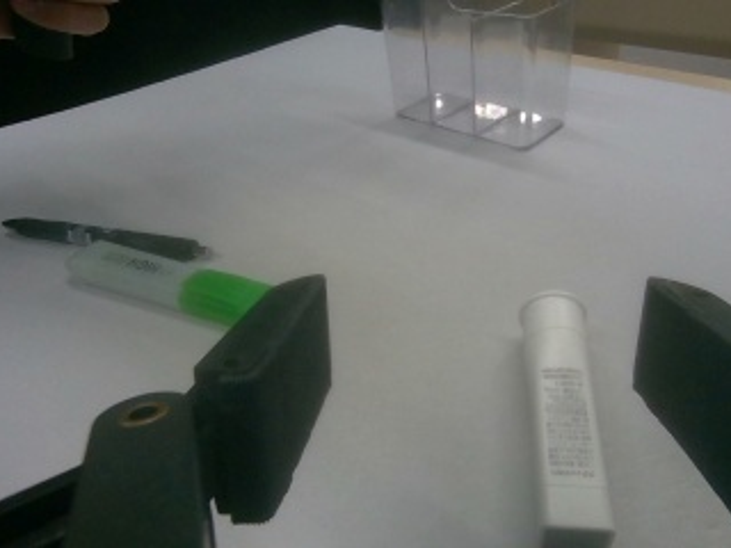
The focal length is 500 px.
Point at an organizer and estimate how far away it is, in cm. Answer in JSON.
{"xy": [478, 69], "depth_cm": 32.5}
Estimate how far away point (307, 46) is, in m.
0.570
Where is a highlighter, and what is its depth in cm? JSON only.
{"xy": [165, 279], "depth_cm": 23.7}
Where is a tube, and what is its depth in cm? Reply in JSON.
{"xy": [569, 416], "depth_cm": 15.6}
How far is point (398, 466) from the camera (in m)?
0.171
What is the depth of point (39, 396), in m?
0.204
